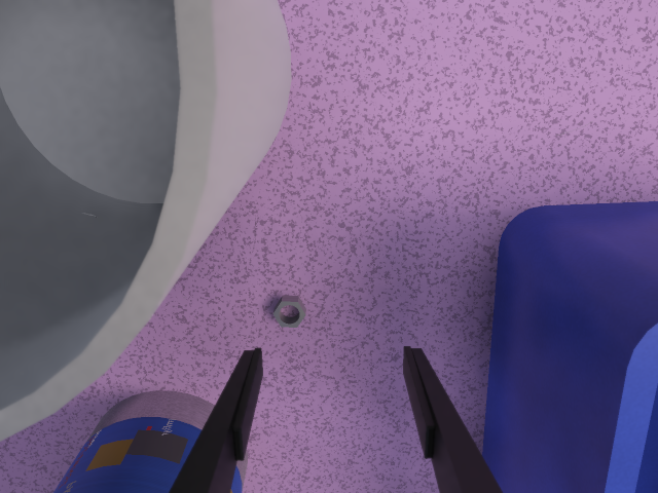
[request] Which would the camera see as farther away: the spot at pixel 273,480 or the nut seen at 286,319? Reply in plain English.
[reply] As for the spot at pixel 273,480 and the nut seen at 286,319, the farther away is the spot at pixel 273,480.
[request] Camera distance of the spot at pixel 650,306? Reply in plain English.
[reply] The distance from the camera to the spot at pixel 650,306 is 9.7 cm.
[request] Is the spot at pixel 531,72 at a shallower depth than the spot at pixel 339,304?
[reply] yes
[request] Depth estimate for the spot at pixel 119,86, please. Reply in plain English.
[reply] From the lens, the spot at pixel 119,86 is about 14.4 cm away.
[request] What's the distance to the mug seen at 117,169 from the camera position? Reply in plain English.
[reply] In camera coordinates, the mug seen at 117,169 has a depth of 15.1 cm.
